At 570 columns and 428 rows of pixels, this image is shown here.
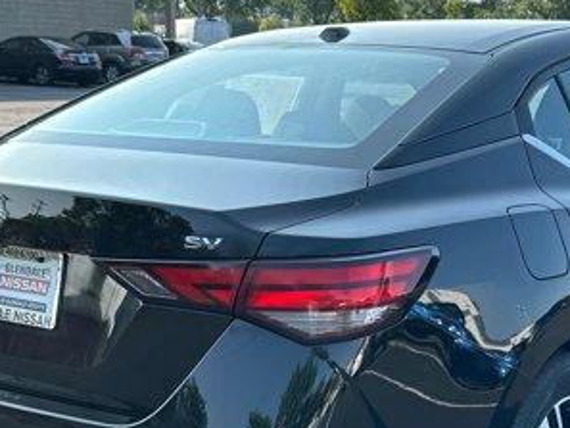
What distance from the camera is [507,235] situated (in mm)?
3274

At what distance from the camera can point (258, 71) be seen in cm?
415

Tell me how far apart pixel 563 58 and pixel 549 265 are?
87 centimetres

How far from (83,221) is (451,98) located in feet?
3.76

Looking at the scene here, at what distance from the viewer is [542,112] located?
374 cm

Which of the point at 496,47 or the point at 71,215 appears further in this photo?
the point at 496,47

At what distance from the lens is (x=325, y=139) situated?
11.5 feet

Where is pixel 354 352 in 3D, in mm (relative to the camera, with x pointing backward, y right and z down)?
(-2834, 159, 318)

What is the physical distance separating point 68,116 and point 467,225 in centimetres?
153

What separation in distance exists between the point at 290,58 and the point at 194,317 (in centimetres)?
155

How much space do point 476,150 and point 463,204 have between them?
0.82 ft

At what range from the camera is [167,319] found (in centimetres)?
288

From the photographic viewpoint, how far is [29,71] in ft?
119

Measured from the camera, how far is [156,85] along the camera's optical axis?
427 cm

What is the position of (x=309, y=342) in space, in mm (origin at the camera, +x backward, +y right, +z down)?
(-2803, 56, 292)

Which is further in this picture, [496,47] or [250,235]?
[496,47]

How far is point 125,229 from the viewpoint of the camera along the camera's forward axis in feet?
9.66

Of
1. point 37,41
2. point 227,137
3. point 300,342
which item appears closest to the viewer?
point 300,342

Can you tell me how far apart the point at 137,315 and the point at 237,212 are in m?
0.34

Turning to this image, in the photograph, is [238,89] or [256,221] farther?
[238,89]

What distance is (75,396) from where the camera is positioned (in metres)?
3.01

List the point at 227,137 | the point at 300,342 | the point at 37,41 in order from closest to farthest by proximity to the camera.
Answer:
the point at 300,342 → the point at 227,137 → the point at 37,41

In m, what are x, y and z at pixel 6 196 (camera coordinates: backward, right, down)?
(-3.14, -0.69, -0.04)
